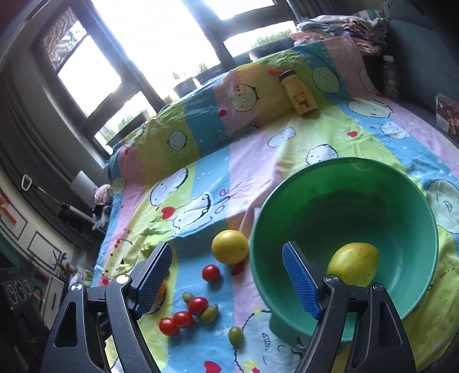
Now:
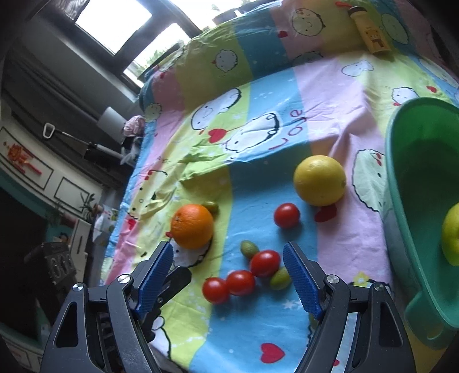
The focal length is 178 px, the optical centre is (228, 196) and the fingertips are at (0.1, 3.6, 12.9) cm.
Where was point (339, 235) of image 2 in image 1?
[245, 283]
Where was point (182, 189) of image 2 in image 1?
[143, 257]
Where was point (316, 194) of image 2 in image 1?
[224, 258]
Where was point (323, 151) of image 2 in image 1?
[236, 224]
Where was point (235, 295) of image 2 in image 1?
[180, 328]
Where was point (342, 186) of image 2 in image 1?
[242, 250]
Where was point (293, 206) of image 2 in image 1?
[214, 266]
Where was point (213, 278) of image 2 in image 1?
[165, 318]
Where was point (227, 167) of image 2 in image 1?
[172, 241]
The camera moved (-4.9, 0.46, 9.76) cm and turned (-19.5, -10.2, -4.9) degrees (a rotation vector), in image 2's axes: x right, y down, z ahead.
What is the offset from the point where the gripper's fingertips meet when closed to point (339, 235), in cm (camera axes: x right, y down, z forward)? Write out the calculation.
Same point in image 1: (245, 283)
Lens distortion: too large to triangulate
Depth ≈ 14.2 cm
Right of the camera ≈ 10.6 cm
Down from the camera ≈ 3.8 cm
From the fingertips = (right, down, depth) - fingertips = (10.6, 3.8, 14.2) - (0.1, 3.6, 12.9) = (10.5, 0.2, 1.3) cm
If I closed now, would that point be between the fingertips? no
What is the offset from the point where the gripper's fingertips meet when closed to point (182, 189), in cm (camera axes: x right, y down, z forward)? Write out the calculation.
Same point in image 1: (143, 257)
Lens distortion: too large to triangulate
Depth ≈ 30.0 cm
Right of the camera = (x - centre x) × depth / focal length = (182 - 228) × 30.0 / 178 = -7.8 cm
Down from the camera = (y - centre y) × depth / focal length = (189 - 196) × 30.0 / 178 = -1.2 cm
From the fingertips = (right, down, depth) - fingertips = (-7.8, -1.2, 30.0) - (0.1, 3.6, 12.9) = (-7.9, -4.8, 17.1) cm
If I closed now, would that point be between the fingertips? no
